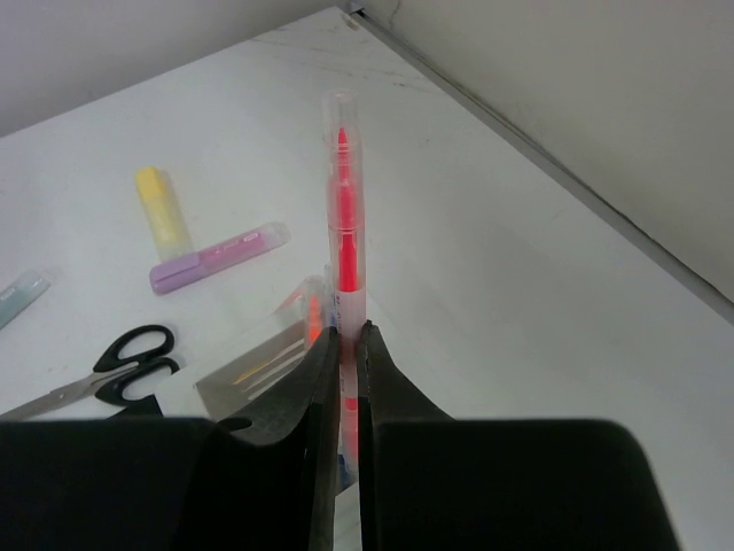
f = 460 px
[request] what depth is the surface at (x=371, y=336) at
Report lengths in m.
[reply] 0.130 m from the camera.
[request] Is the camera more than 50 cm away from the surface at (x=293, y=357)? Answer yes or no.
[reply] no
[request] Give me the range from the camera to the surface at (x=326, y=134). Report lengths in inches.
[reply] I'd estimate 18.3 in.
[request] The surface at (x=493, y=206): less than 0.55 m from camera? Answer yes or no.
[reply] yes
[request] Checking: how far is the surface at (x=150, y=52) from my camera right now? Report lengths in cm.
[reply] About 56.1 cm from the camera.
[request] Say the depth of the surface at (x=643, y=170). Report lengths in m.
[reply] Estimated at 0.371 m.
